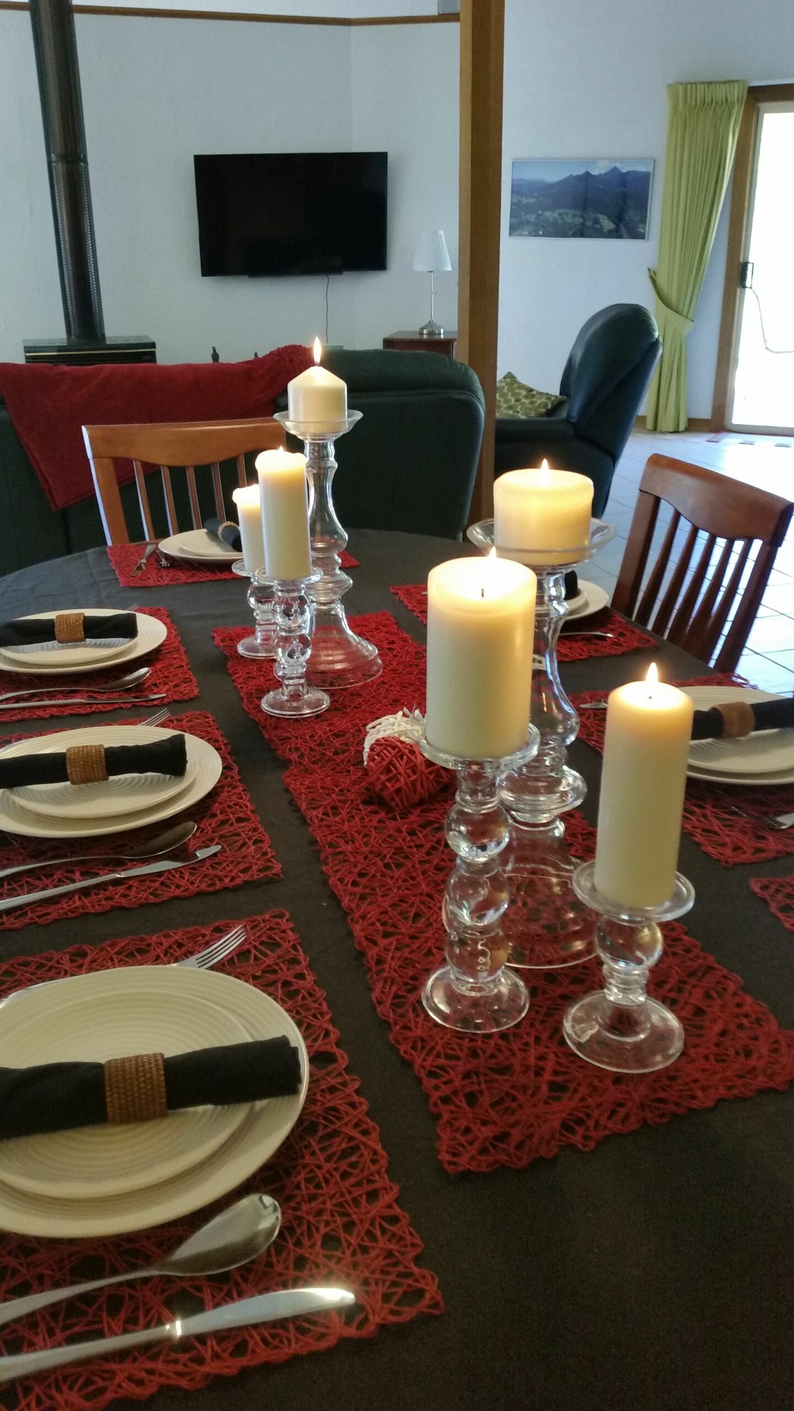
Depth-wise, the red woven placemat at x=567, y=639 or the tall glass candle holder at x=544, y=782: which comes first? Answer in JSON. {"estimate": "tall glass candle holder"}
How long would a straight line from the red woven placemat at x=567, y=639 to the tall glass candle holder at x=544, y=782 be? Report lengths in cm. Answer in JSON. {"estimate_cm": 49.4}
So how far is the cream pillar candle at x=643, y=790 from the surface at x=550, y=1023? Report lengths in cm. Answer in JSON. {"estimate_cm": 20.7}
In the actual world, the surface at x=342, y=1165 is how far from the surface at x=660, y=1087? Report lengths in cm. Answer in JSON. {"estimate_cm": 22.7}
What is the distance between the camera and the surface at x=461, y=939? Report lengths in cm. Answer in JSON. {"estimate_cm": 109.4}
I need to know if the cream pillar candle at x=643, y=790 is closer than 70 centimetres to the camera. Answer in JSON. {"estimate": false}
